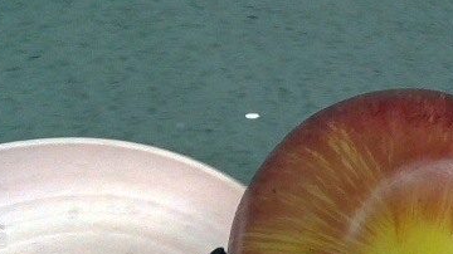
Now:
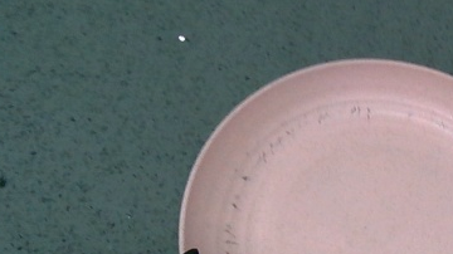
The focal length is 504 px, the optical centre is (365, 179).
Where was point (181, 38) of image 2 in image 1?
out of view
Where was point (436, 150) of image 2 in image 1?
out of view
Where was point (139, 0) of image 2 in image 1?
out of view
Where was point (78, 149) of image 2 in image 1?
out of view
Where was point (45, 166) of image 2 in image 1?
out of view
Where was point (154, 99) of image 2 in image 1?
out of view
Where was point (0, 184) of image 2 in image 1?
out of view
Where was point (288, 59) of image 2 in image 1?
out of view
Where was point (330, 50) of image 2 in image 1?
out of view
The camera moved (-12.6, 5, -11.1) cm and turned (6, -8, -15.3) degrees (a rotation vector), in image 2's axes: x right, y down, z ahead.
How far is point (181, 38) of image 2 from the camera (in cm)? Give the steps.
In image 1: out of view, so can't triangulate
Depth by eye ≈ 34.0 cm
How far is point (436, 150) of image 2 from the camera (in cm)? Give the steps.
In image 1: out of view, so can't triangulate
Depth by eye ≈ 32.1 cm
